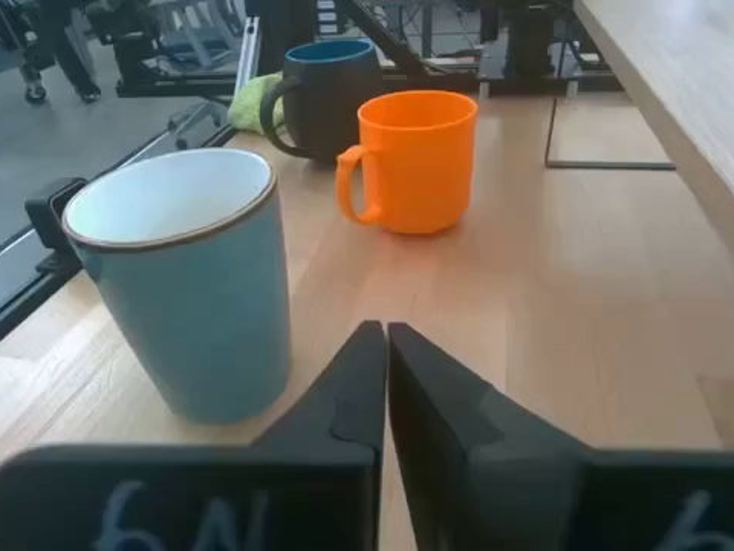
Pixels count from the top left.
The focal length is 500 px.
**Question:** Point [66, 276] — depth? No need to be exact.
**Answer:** 38 cm

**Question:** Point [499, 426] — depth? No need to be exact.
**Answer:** 7 cm

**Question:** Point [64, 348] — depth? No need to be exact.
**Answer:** 31 cm

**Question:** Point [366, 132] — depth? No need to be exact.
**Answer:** 34 cm

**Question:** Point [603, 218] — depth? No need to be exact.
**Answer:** 41 cm

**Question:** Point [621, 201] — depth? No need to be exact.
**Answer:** 43 cm

